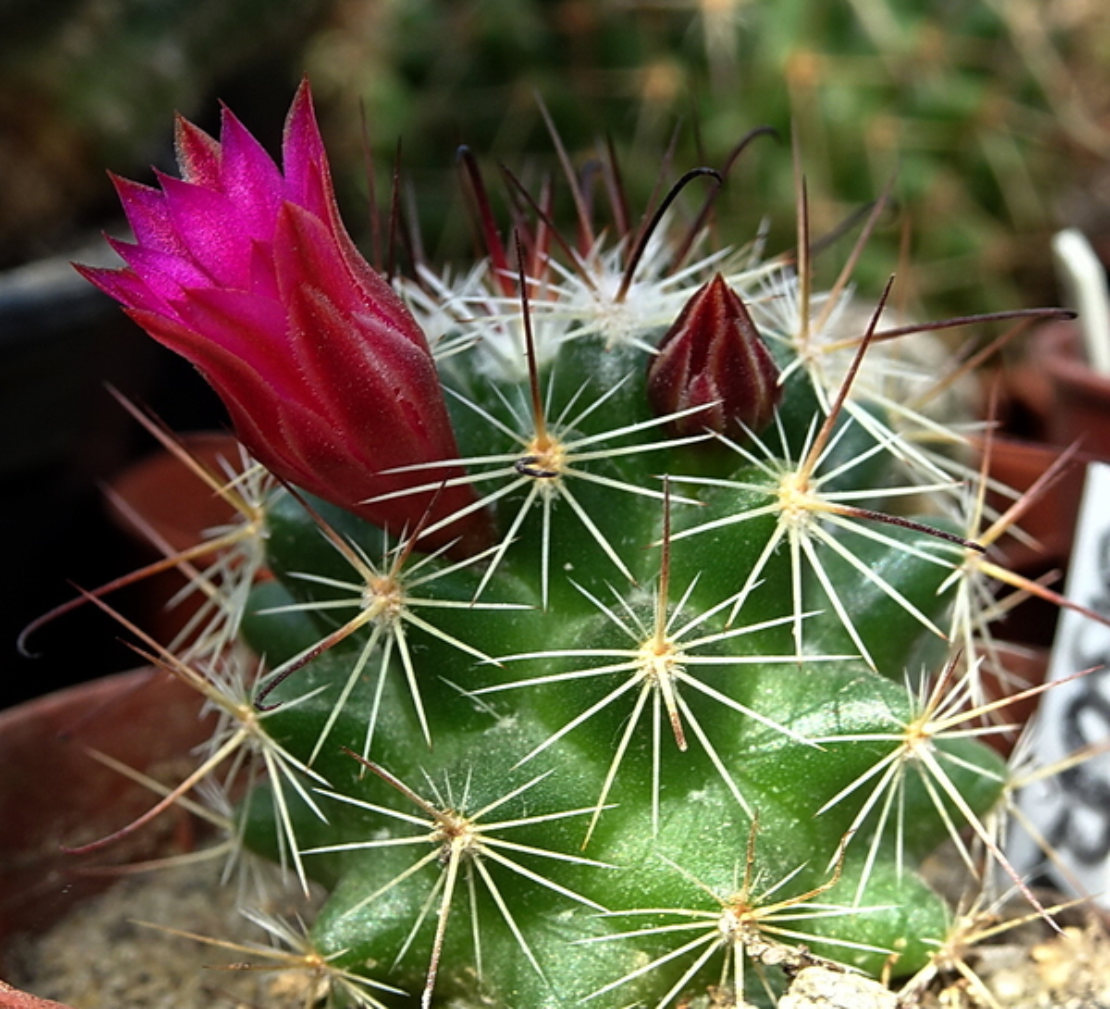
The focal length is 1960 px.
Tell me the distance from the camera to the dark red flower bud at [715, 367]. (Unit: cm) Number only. 11.0
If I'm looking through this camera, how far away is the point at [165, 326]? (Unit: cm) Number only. 10.0
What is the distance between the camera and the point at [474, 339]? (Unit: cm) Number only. 12.0
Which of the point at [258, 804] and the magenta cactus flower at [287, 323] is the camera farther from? point at [258, 804]
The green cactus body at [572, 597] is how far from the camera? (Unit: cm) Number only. 11.1
